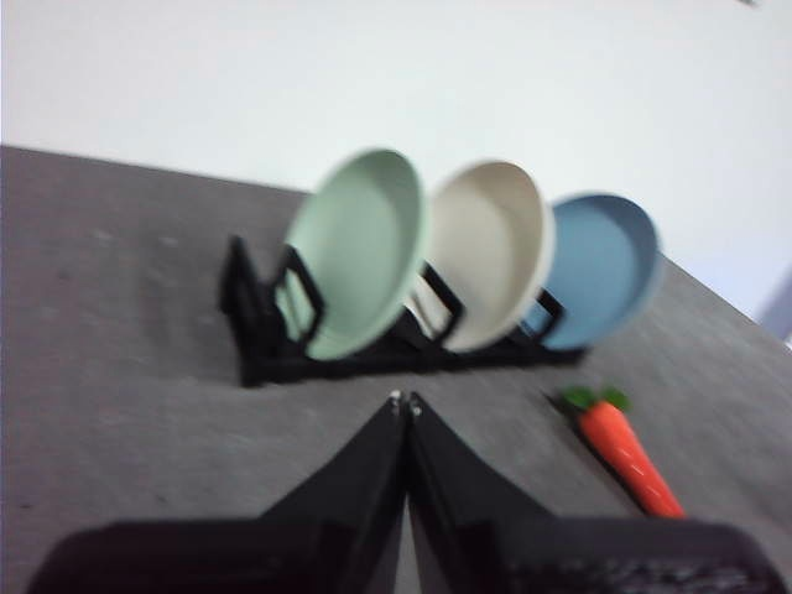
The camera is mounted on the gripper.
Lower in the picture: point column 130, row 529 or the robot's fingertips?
point column 130, row 529

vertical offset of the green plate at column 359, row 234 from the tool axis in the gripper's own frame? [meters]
down 0.058 metres

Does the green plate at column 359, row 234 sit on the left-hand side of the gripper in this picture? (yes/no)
yes

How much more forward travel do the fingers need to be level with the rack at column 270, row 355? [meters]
0.312 metres

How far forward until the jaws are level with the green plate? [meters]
0.404 metres

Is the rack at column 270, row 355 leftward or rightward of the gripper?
left

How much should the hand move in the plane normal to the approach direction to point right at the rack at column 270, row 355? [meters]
left 0.114 metres and down 0.140 metres

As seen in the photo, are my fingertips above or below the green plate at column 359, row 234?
below

